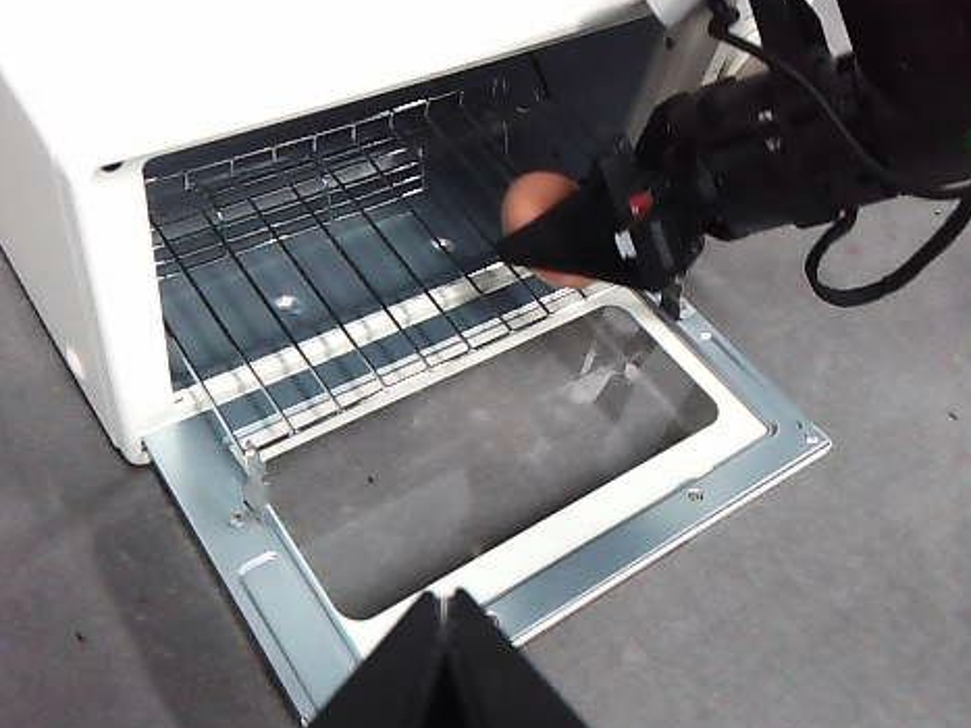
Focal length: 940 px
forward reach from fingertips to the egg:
35.7 cm.
